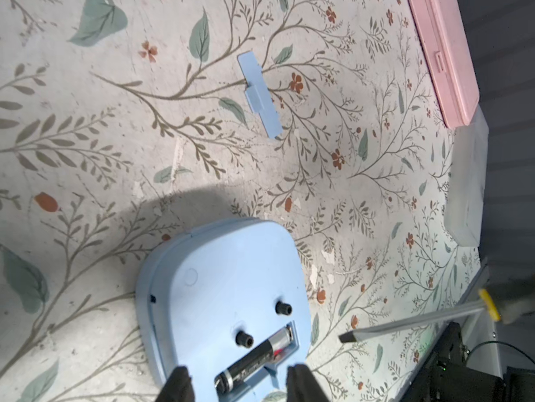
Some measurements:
Forward distance along the gripper's axis, fingertips to the dark battery at (253, 360) (mm)? Answer in JSON.

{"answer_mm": 39}

What's the lateral misalignment of the dark battery at (253, 360) relative to the jaws (mm)? Answer in JSON. Positive means right.

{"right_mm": 9}

